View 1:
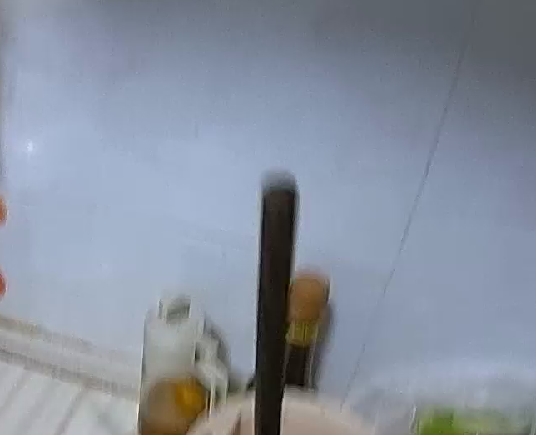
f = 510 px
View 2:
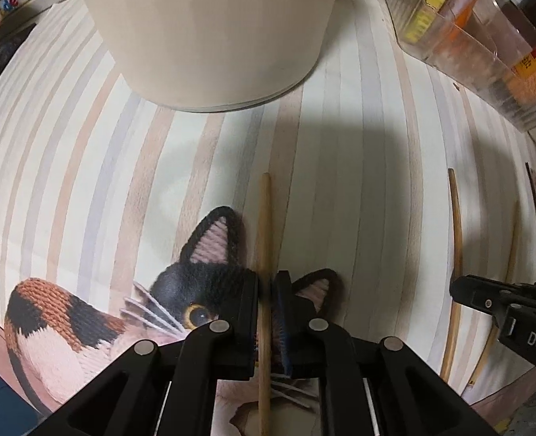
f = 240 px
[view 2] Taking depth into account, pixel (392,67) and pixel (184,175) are 19.5 cm apart.
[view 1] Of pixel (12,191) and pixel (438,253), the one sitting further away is pixel (12,191).
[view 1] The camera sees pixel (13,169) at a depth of 46.3 cm.
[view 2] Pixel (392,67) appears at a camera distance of 16.5 cm.
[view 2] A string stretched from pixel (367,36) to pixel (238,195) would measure 19.2 cm.
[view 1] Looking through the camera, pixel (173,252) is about 46.7 cm away.
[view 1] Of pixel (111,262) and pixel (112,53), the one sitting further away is pixel (111,262).
